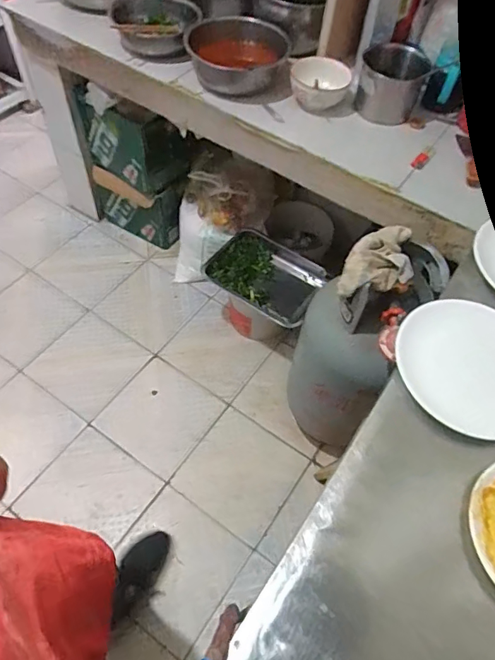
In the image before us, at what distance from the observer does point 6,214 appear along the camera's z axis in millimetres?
1983

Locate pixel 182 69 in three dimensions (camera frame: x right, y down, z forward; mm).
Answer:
(-156, -627, 1151)

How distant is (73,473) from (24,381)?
37.1 cm

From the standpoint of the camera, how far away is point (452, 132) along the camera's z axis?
107.6cm

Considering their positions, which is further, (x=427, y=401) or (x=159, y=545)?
(x=159, y=545)

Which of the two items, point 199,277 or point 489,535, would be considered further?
point 199,277

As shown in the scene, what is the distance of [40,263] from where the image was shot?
1763 mm

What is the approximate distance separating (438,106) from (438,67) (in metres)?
0.08

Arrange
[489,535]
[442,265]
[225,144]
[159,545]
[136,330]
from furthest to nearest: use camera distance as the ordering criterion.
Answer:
[136,330], [159,545], [225,144], [442,265], [489,535]

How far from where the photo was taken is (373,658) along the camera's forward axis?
0.51 m

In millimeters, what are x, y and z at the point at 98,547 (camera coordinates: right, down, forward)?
(-225, 329, 723)

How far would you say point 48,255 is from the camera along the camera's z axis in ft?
5.84

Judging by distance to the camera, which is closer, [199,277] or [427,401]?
[427,401]

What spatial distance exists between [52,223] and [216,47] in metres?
1.07

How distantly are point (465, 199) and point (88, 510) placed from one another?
1187 millimetres

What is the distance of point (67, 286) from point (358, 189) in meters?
1.14

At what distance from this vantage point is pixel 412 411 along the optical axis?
0.70 metres

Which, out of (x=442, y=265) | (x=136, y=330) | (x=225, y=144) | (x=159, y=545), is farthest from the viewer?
(x=136, y=330)

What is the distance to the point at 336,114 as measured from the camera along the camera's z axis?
3.542 ft

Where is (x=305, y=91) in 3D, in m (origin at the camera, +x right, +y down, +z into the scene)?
(0.129, -0.534, 1.068)

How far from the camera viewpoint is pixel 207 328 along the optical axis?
5.381 ft

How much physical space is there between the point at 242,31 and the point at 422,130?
0.47m

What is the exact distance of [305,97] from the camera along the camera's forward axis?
42.03 inches
